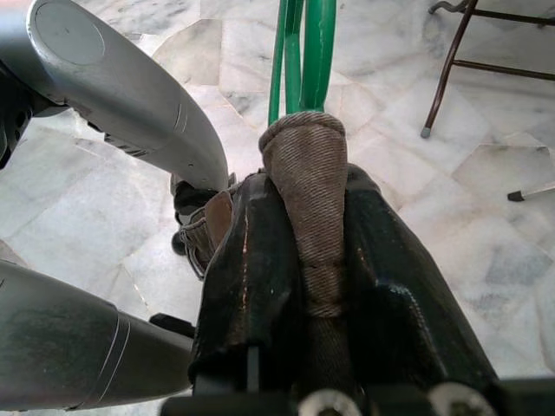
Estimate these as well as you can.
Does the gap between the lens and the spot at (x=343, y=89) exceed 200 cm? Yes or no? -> No.
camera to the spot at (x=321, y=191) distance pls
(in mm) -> 66
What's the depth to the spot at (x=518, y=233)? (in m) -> 0.904
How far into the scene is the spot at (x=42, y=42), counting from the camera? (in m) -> 0.256
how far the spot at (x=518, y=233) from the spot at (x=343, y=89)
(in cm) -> 63.3
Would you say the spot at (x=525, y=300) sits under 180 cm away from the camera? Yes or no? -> Yes.
